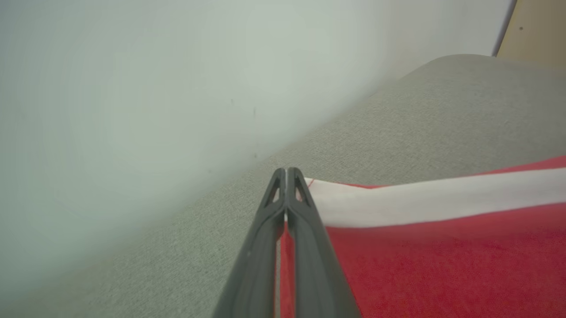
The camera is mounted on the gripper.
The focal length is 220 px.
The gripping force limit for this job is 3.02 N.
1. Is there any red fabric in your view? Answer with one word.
Yes
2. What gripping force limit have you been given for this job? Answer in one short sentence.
The gripping force limit is 3.02 N.
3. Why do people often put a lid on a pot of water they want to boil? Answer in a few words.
To trap heat and boil faster
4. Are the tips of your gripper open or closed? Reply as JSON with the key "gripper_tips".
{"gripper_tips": "closed"}
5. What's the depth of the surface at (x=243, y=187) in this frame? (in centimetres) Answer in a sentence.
The depth is 26.2 cm.
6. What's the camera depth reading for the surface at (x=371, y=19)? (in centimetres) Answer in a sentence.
I'd say 47.5 cm.
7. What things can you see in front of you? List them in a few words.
Gripper fingers, red and white cloth, grey surface, pale wall
